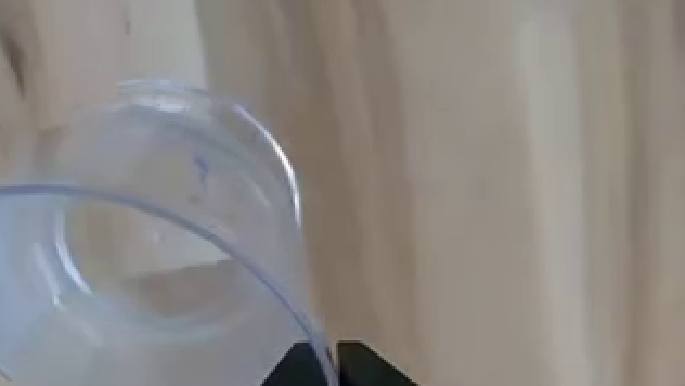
<question>So is the surface at (358, 207) further from the camera than 100 mm, would you say? (Y/N)</question>
<answer>Y</answer>
<question>How far is the surface at (306, 98) from the surface at (200, 94)? Tell me briefly.</question>
<answer>Just about 30 mm.</answer>
<question>How far off is the surface at (623, 354) from whoever took this picture? Tell me briefly.</question>
<answer>219 mm.</answer>
<question>Distance between the surface at (655, 313) and the surface at (332, 337) please
Answer in a sentence.</question>
<answer>I get 98 mm.</answer>
<question>Estimate the camera's range to the surface at (306, 98). Tell me briefly.</question>
<answer>Somewhere near 203 mm.</answer>
<question>How far back from the lens is the surface at (332, 337)? Tell me briefly.</question>
<answer>Maybe 207 mm.</answer>
<question>how far away is the surface at (640, 22) from the surface at (623, 354)
Answer in a sentence.</question>
<answer>They're about 98 mm apart.</answer>
